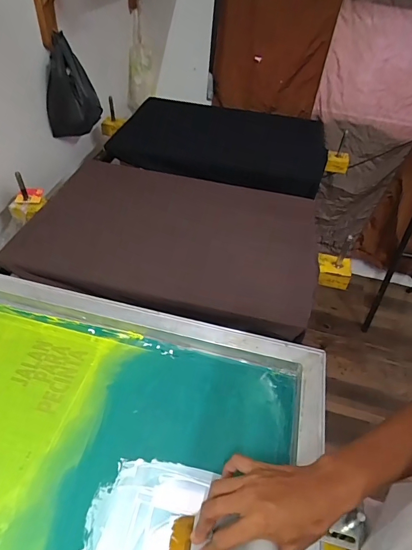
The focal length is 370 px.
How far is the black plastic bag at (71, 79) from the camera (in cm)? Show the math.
Endpoints: (54, 32), (87, 134)
Physical size ≈ 29.1 cm
Size in pixels = √((87 − 54)² + (134 − 32)²) = 107 px
Distance from the camera = focal length × physical size ÷ size in pixels = 370 × 29.1 ÷ 107 = 100.6 cm
